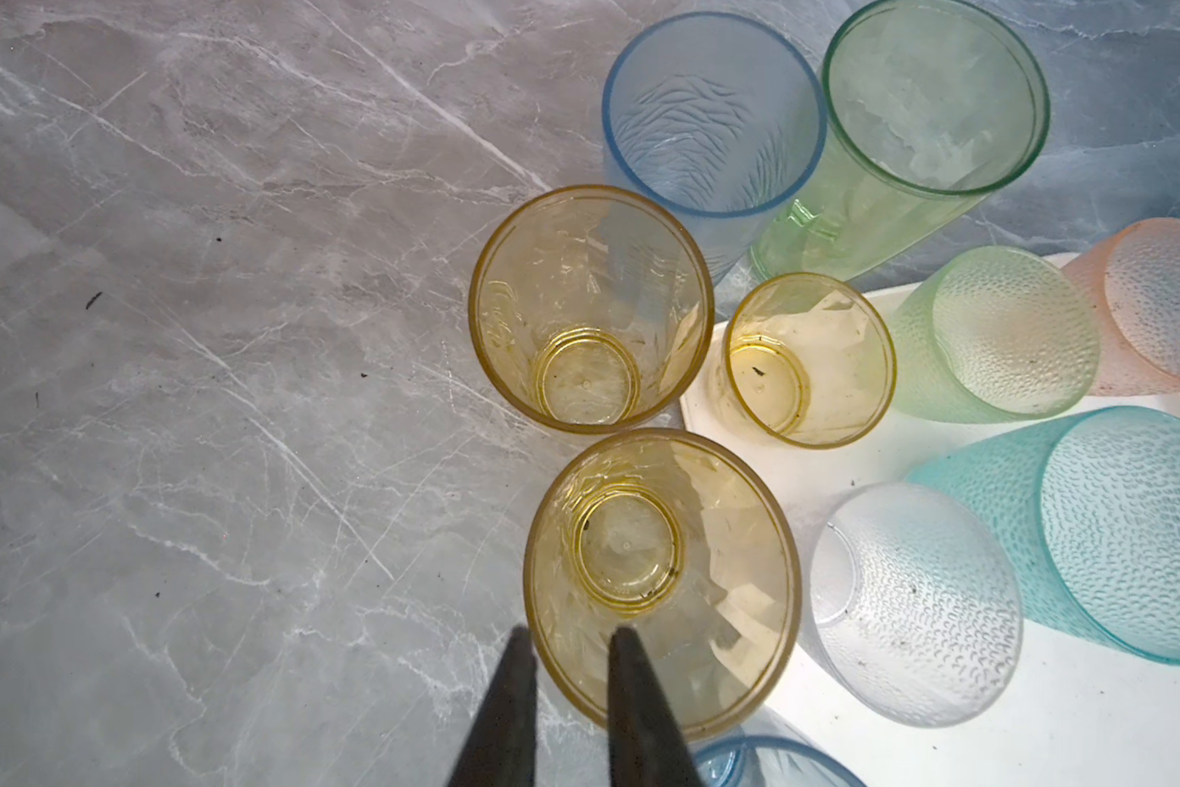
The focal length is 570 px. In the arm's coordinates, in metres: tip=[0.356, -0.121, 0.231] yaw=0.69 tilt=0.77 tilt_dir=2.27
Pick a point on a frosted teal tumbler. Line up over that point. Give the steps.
Frosted teal tumbler: pixel (1116, 507)
Spot straight below the gripper: (569, 603)
Offset right in the image ≈ 0.188 m
Offset up in the image ≈ 0.027 m
Image right, in the arm's axes = (cos(yaw), sin(yaw)) = (cos(0.69), sin(0.69)) = (0.771, 0.637)
Image up, in the arm's axes = (-sin(yaw), cos(yaw)) = (-0.637, 0.771)
Move = offset right × image right + offset up × image up = 0.188 × (0.771, 0.637) + 0.027 × (-0.637, 0.771) = (0.128, 0.141) m
Target = tip + move = (0.356, -0.121) + (0.128, 0.141) = (0.484, 0.020) m
Distance to move = √(0.128² + 0.141²) = 0.190 m
Already lined up (within 0.02 m)? 0.190 ≥ 0.02, so no
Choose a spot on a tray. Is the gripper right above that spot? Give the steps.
Tray: pixel (1122, 755)
Spot straight below the gripper: (569, 603)
Offset right in the image ≈ 0.267 m
Offset up in the image ≈ -0.077 m
Image right, in the arm's axes = (cos(yaw), sin(yaw)) = (cos(0.69), sin(0.69)) = (0.771, 0.637)
Image up, in the arm's axes = (-sin(yaw), cos(yaw)) = (-0.637, 0.771)
Move = offset right × image right + offset up × image up = 0.267 × (0.771, 0.637) + (-0.077) × (-0.637, 0.771) = (0.255, 0.111) m
Target = tip + move = (0.356, -0.121) + (0.255, 0.111) = (0.611, -0.010) m
Distance to move = √(0.255² + 0.111²) = 0.278 m
Lined up (within 0.02 m)? 0.278 ≥ 0.02, so no
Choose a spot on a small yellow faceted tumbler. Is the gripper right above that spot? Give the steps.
Small yellow faceted tumbler: pixel (806, 365)
Spot straight below the gripper: (569, 603)
Offset right in the image ≈ 0.130 m
Offset up in the image ≈ 0.101 m
Image right, in the arm's axes = (cos(yaw), sin(yaw)) = (cos(0.69), sin(0.69)) = (0.771, 0.637)
Image up, in the arm's axes = (-sin(yaw), cos(yaw)) = (-0.637, 0.771)
Move = offset right × image right + offset up × image up = 0.130 × (0.771, 0.637) + 0.101 × (-0.637, 0.771) = (0.036, 0.161) m
Target = tip + move = (0.356, -0.121) + (0.036, 0.161) = (0.392, 0.040) m
Distance to move = √(0.036² + 0.161²) = 0.165 m
Lined up (within 0.02 m)? 0.165 ≥ 0.02, so no
